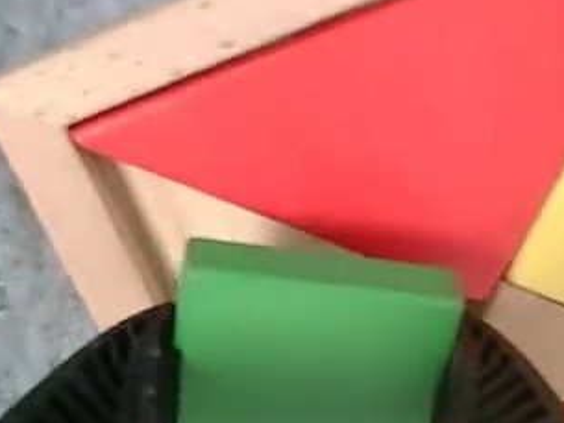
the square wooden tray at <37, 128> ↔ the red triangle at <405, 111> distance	5.6 centimeters
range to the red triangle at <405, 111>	12.9 centimeters
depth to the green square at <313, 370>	11.6 centimeters
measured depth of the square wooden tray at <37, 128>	12.6 centimeters
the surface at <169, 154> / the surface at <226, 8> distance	2.4 centimeters
